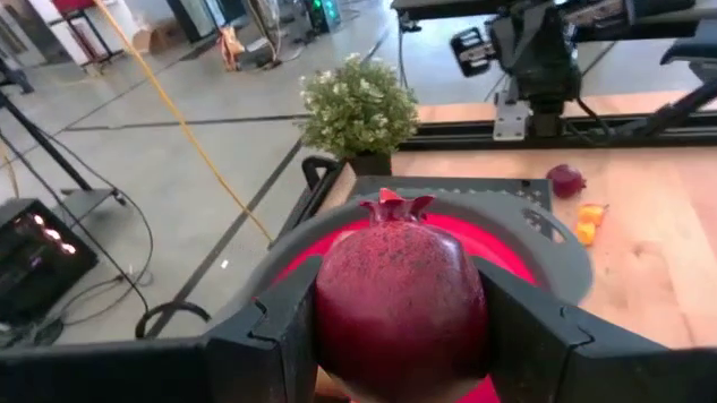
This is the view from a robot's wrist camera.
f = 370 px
Figure out whether the surface at x=57, y=205 or the surface at x=347, y=109 is nearer the camera.
Answer: The surface at x=347, y=109 is nearer.
Depth of the surface at x=525, y=253 from the viewer?
Answer: 22.3 cm, roughly.
How far into the scene is the dark red pomegranate seen at x=400, y=298, counting from the camera?
Answer: I'd say 7.7 cm.
Does the camera see the surface at x=178, y=174 at a greater distance than the surface at x=391, y=224? Write 1 for yes and 0 for no.
Answer: 1
If I'm looking through this camera, how far away is the surface at x=503, y=44?
Answer: About 41.2 cm from the camera.
At what distance from the camera does the surface at x=541, y=174 appear?
Answer: Approximately 58.5 cm.
Give the 3D distance separating the dark red pomegranate seen at x=400, y=298 and the surface at x=503, y=44.
Answer: I'd say 41.8 cm.
what's the real distance the surface at x=525, y=253 to the surface at x=57, y=205
Answer: Straight line: 348.2 cm.
